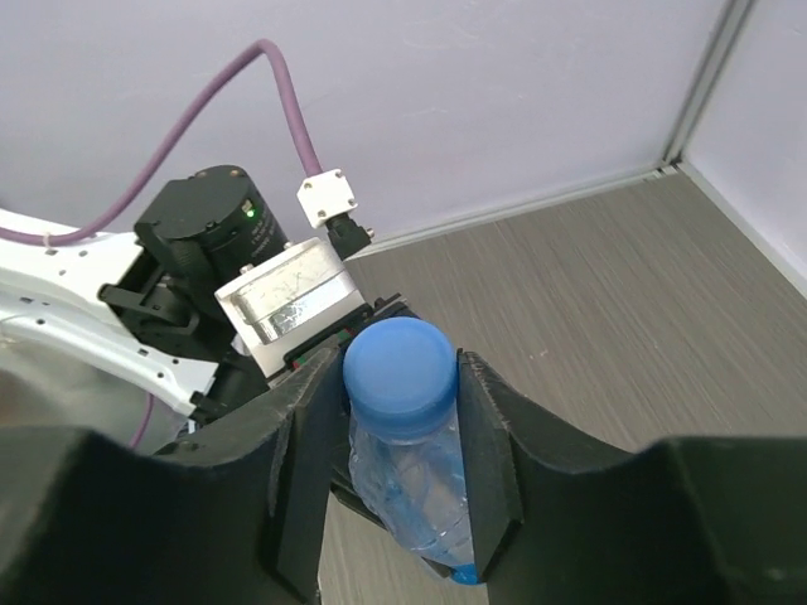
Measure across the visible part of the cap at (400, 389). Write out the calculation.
Actual size ~ 3.5 cm
Endpoints: (397, 318), (403, 439)
Size in pixels = sqrt((403 - 397)**2 + (439 - 318)**2) = 121 px
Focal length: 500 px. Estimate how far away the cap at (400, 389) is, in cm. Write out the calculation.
Depth = focal length * actual size / size in pixels = 500 * 3.5 / 121 = 14.5 cm
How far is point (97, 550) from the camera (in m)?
0.04
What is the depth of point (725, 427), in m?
0.57
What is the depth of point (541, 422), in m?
0.09
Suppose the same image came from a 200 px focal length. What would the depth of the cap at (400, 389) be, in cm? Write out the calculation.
Depth = focal length * actual size / size in pixels = 200 * 3.5 / 121 = 5.8 cm
